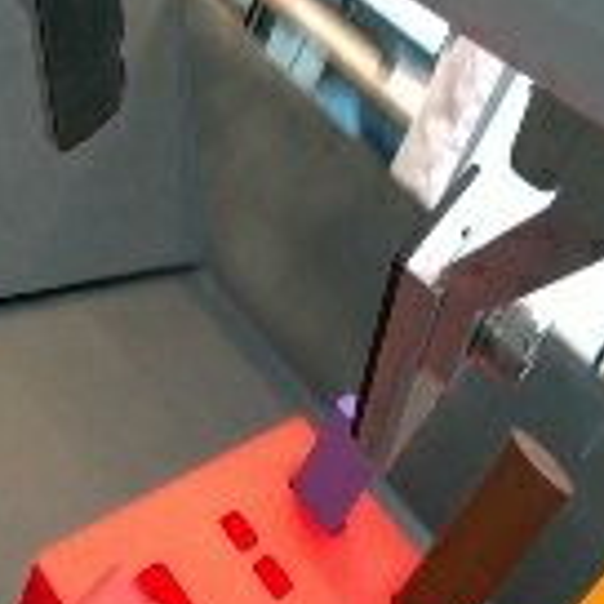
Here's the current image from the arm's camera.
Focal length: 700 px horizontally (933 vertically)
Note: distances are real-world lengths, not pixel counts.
Input: How far is the point at (19, 375) away from the point at (28, 313)? No need to be exact.
Output: Straight line: 5 centimetres.
Input: Who is nearer to the camera, the point at (228, 544) or the point at (508, 95)?
Output: I'd say the point at (228, 544).
Input: By what amount is the point at (264, 175) deeper than the point at (561, 575)? No need to be exact.
Output: That's about 9 centimetres.
Input: Compute the depth of the point at (19, 375) in camera coordinates. No need to be exact.
Output: Close to 41 centimetres.
